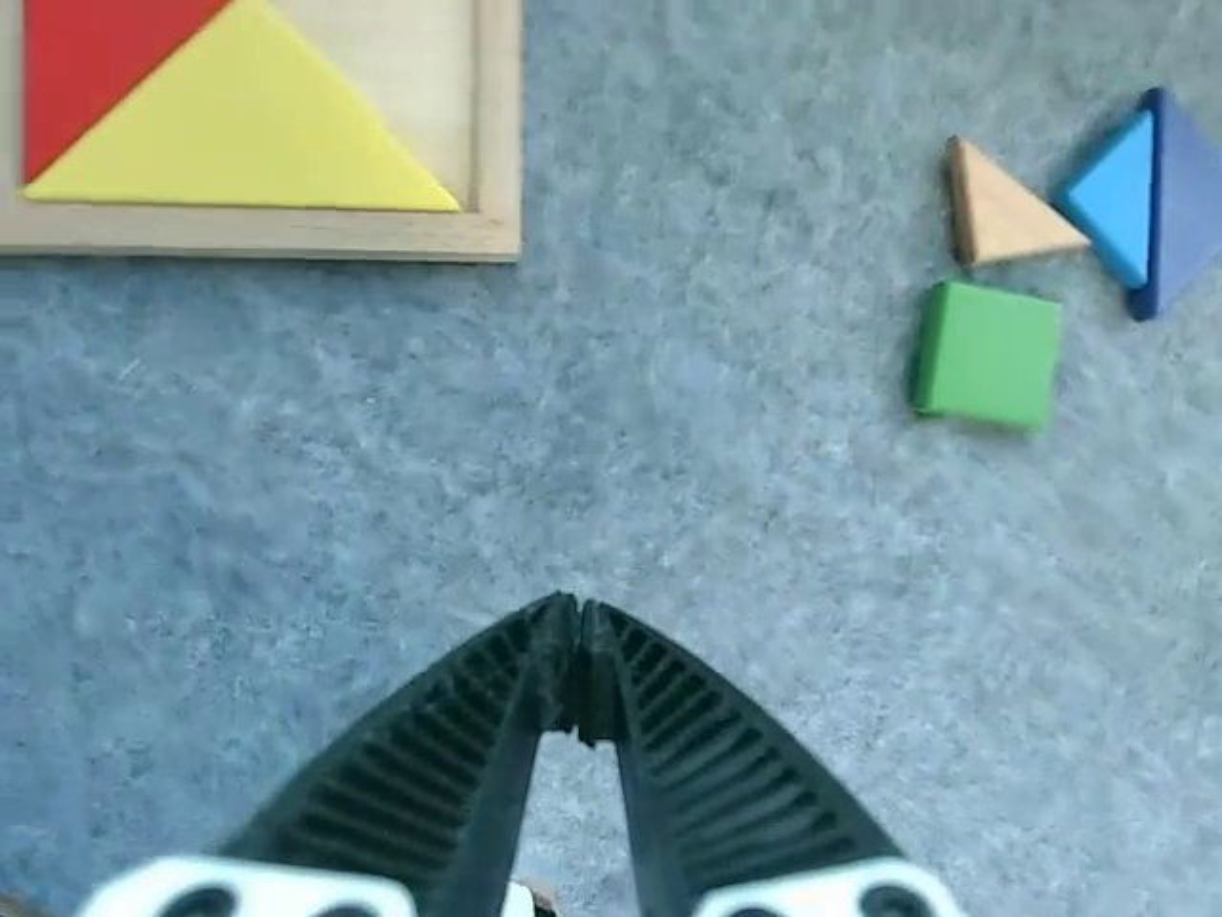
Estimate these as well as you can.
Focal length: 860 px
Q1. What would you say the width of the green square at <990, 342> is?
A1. 1.4 in

